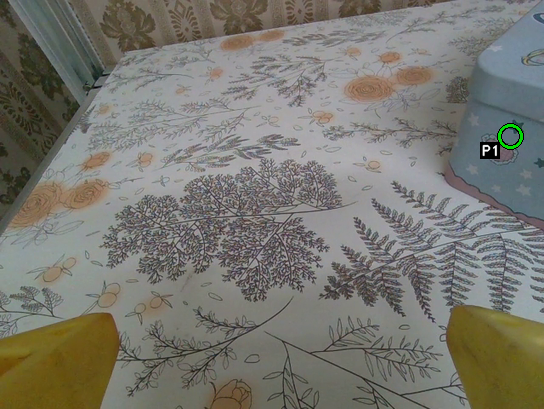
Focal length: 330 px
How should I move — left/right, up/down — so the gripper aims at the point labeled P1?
Approximately 0.109 m to the right and 0.033 m up.
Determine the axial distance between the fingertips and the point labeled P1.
Roughly 0.084 m.
